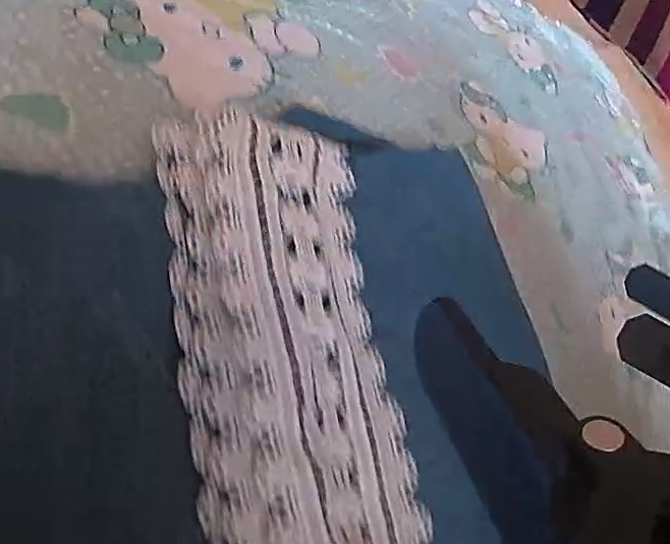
closest between the surface at (105,406) and the surface at (384,502):
The surface at (105,406).
line length the surface at (324,154) to the surface at (384,502):
5.3 inches.
farthest of the surface at (604,299) and the surface at (324,154):
The surface at (604,299).
camera depth of the surface at (364,333):
8.9 inches.
depth reading for the surface at (367,177):
10.4 inches.
the surface at (62,189) distance from viewpoint:
7.1 inches.
